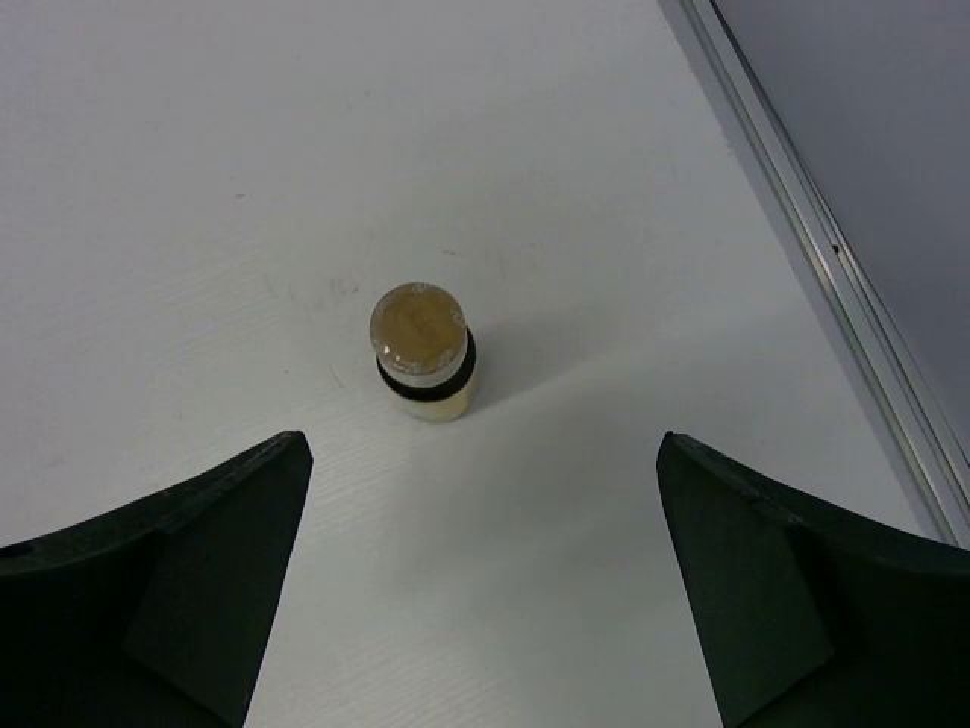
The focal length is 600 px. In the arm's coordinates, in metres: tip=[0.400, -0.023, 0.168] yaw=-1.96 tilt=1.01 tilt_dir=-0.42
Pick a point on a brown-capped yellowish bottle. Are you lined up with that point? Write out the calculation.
Brown-capped yellowish bottle: at (422, 352)
Going straight down, the gripper lands at: (470, 450)
Gap right in the image ~ -0.016 m
Gap up in the image ~ 0.026 m
Image right, in the arm's axes = (cos(yaw), sin(yaw)) = (cos(-1.96), sin(-1.96)) = (-0.379, -0.925)
Image up, in the arm's axes = (-sin(yaw), cos(yaw)) = (0.925, -0.379)
Move = gap right * image right + gap up * image up = -0.016 * (-0.379, -0.925) + 0.026 * (0.925, -0.379) = (0.030, 0.005) m
New position = tip + move = (0.400, -0.023) + (0.030, 0.005) = (0.430, -0.018) m
Distance to move = sqrt(0.030**2 + 0.005**2) = 0.030 m
Lined up (within 0.02 m)? 0.030 >= 0.02, so no
